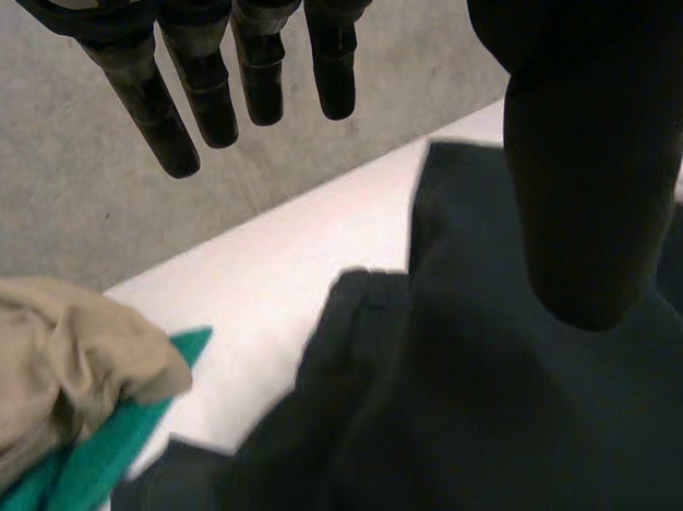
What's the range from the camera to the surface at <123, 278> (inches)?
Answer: Its depth is about 26 in.
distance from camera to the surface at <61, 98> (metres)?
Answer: 0.56 m.
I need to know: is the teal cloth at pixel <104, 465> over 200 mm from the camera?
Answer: yes
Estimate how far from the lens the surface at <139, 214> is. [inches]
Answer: The depth is 25 in.
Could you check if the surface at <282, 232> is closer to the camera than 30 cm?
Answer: no
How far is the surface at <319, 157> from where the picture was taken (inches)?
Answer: I'd estimate 30 in.
